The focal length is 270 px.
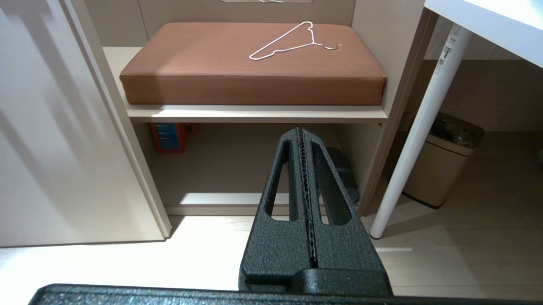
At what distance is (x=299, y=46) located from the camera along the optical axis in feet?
2.610

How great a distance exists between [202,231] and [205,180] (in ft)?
0.637

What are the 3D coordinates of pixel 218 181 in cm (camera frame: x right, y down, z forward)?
(-19.2, 9.6, 101.1)

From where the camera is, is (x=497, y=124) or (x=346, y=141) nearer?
(x=346, y=141)

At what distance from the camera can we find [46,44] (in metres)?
0.485

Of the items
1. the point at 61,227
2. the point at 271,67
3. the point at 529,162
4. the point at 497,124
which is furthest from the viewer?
the point at 497,124

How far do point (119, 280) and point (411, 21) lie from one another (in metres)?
1.008

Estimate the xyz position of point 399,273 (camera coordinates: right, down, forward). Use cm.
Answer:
(38.8, 35.3, 81.2)

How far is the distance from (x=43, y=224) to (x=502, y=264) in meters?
1.396

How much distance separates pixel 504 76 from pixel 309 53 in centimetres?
99.4

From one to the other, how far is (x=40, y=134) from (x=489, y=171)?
4.980 feet

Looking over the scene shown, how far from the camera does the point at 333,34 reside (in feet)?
2.922

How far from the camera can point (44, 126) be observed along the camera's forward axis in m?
0.592

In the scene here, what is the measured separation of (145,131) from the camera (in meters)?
1.034

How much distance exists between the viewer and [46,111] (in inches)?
22.41

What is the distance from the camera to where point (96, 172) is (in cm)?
68.4

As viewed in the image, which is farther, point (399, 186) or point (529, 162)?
point (529, 162)

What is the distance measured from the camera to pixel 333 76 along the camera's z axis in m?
0.681

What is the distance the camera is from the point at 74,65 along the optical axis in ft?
1.678

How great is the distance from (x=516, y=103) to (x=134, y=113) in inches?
63.37

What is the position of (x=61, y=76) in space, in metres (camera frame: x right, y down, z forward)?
(-0.404, -0.155, 0.523)

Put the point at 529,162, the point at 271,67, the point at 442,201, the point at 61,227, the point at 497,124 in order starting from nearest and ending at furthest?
the point at 271,67, the point at 61,227, the point at 442,201, the point at 529,162, the point at 497,124
